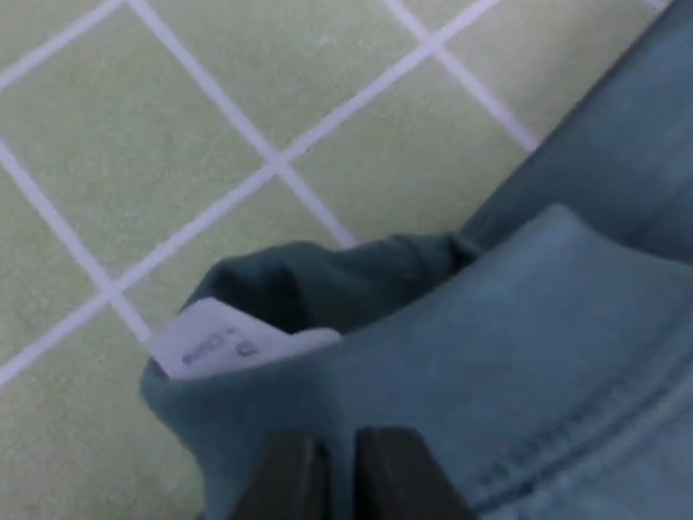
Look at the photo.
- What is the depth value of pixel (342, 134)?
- Roughly 20.8 cm.
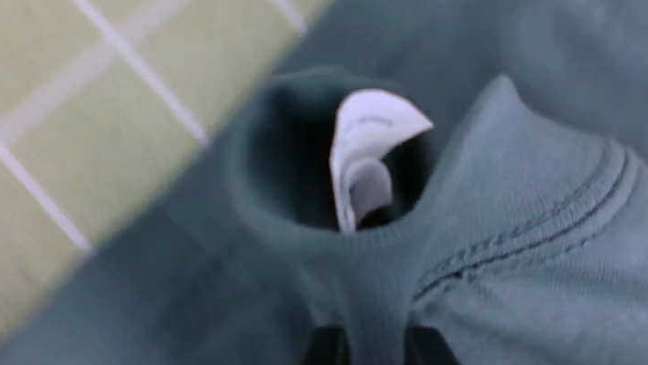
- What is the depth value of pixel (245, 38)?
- Roughly 20.1 cm.
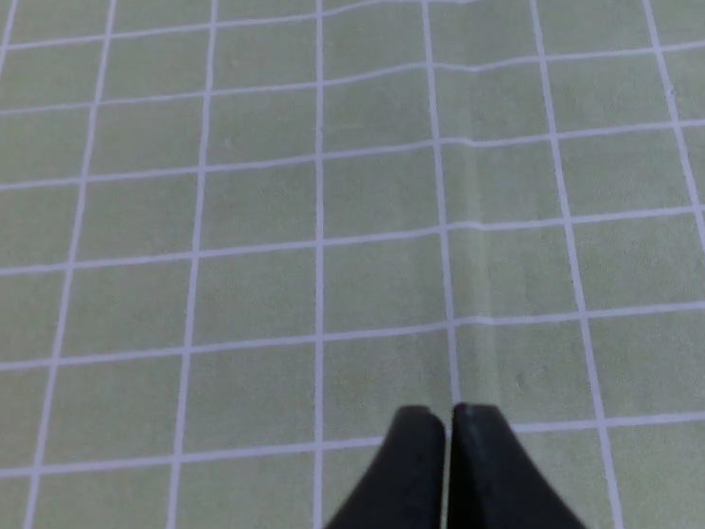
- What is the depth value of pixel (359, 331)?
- Roughly 30.6 cm.
